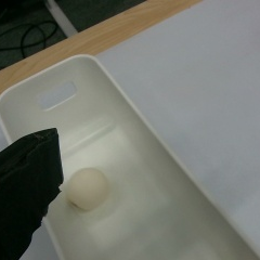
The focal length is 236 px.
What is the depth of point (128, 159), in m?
0.266
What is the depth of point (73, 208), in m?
0.241
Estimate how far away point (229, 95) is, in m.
0.302
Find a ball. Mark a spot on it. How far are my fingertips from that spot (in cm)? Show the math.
Where the fingertips would meet: pixel (175, 145), depth ~ 11.4 cm
Ball: pixel (87, 188), depth ~ 24.5 cm
Ahead = object depth - fingertip depth = 24.5 - 11.4 = 13.1 cm
Right of the fingertips ~ -8.0 cm
Down from the fingertips ~ 5.4 cm
Total distance = sqrt(ahead**2 + right**2 + down**2) = sqrt(13.1**2 + (-8.0)**2 + 5.4**2) = 16.3 cm
